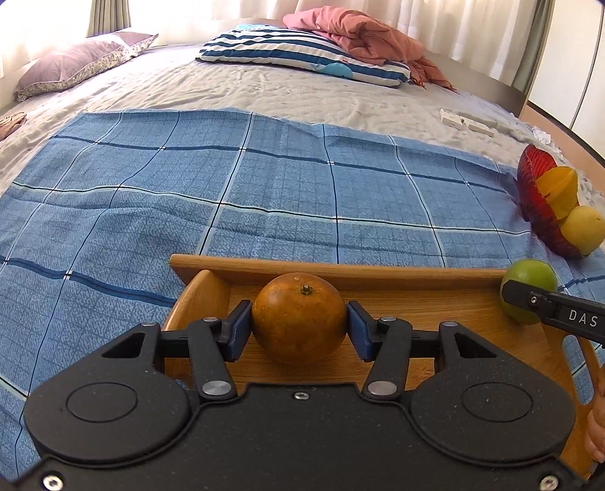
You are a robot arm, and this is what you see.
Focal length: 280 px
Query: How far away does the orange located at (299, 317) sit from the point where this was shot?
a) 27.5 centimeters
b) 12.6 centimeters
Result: b
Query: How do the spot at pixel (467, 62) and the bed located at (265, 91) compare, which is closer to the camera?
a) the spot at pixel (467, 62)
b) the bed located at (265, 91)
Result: b
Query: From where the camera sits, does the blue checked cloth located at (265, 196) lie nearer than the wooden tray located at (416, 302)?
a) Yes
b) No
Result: b
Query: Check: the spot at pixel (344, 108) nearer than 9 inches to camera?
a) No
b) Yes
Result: a
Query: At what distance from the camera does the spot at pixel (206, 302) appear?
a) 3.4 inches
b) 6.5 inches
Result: b
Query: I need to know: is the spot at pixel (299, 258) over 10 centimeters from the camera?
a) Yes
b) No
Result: a
